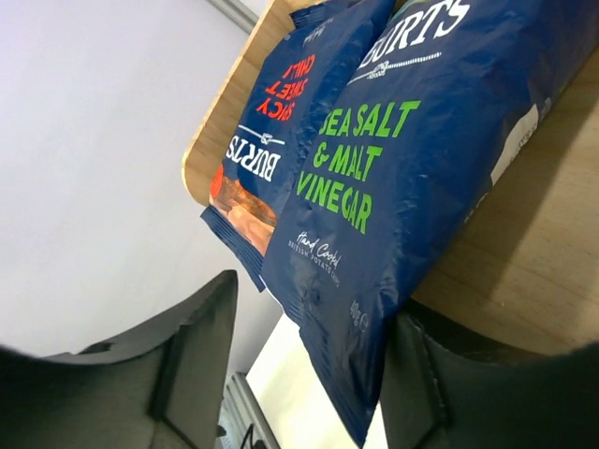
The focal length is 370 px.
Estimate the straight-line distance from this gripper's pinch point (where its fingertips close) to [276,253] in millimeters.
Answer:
34

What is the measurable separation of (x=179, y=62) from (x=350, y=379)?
711 millimetres

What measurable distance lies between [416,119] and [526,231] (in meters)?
0.056

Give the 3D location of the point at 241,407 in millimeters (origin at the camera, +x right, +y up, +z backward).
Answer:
(-150, -437, -889)

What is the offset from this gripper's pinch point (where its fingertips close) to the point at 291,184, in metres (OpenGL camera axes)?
(-0.005, 0.045, -0.065)

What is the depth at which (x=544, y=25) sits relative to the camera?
96 mm

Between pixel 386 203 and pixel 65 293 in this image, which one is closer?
pixel 386 203

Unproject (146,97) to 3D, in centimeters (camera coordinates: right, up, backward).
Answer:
(-28.9, 24.1, -67.1)

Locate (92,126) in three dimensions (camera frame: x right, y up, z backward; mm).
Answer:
(-377, 182, -649)

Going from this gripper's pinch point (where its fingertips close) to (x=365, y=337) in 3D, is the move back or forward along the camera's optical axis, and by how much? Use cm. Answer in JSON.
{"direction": "back", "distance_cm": 4.4}

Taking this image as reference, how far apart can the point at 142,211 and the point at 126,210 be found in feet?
0.097

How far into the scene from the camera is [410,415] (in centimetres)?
8.5

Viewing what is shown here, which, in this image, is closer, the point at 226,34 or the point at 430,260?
the point at 430,260

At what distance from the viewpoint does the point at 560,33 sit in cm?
9.8

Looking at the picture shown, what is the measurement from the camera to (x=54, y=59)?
59.6 cm

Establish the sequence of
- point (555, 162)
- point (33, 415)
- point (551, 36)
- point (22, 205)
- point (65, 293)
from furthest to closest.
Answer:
point (65, 293) → point (22, 205) → point (555, 162) → point (551, 36) → point (33, 415)

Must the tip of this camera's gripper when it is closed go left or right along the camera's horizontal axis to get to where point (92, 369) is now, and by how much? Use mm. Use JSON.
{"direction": "left", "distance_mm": 26}

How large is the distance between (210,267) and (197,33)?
1.584 ft

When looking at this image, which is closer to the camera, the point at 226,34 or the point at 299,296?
the point at 299,296

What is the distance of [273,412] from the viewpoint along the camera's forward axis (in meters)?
0.804

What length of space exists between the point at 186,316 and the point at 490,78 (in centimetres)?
10.1

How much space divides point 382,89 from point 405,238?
0.212ft

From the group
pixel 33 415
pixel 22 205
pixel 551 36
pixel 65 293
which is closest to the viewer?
pixel 33 415

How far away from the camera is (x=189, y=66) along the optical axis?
2.252 ft

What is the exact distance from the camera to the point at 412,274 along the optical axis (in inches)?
3.95

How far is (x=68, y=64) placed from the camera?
0.606 metres

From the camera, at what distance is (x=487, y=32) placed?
0.102m
